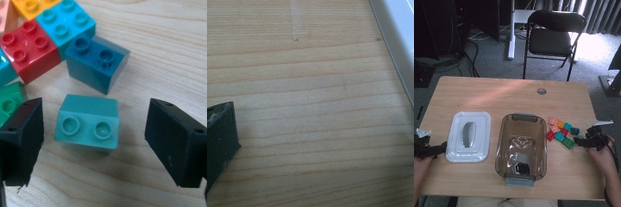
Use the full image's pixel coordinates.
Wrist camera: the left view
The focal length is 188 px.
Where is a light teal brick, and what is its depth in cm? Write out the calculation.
Pixel: (87, 122)
Edge pixels: (58, 116), (118, 126)
Span in pixels = sqrt((118 - 58)^2 + (126 - 116)^2) = 61 px
Actual span: about 3.2 cm
Depth = focal length * actual span / span in pixels = 188 * 3.2 / 61 = 9.9 cm
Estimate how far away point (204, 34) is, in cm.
14.1
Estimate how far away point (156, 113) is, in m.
0.085
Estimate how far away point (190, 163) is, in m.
0.067
